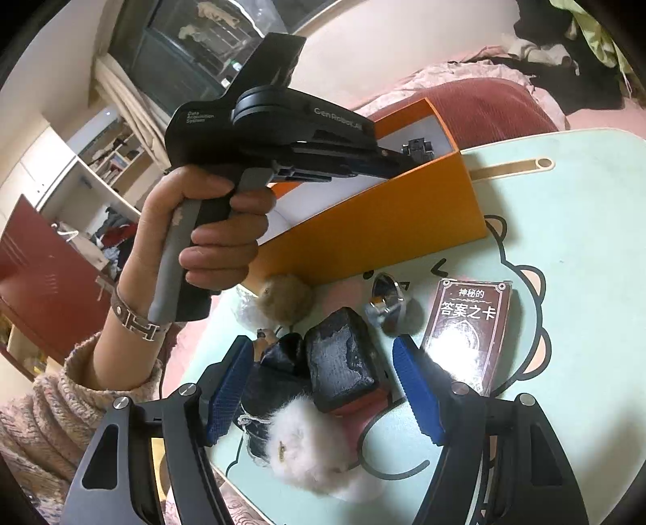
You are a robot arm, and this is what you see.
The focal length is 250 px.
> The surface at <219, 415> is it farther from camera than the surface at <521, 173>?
No
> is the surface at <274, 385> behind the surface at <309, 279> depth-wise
No
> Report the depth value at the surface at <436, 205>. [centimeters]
About 14.1cm
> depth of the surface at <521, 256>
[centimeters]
About 11.9cm
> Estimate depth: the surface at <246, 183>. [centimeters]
About 13.7cm
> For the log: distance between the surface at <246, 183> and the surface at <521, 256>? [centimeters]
About 17.7cm
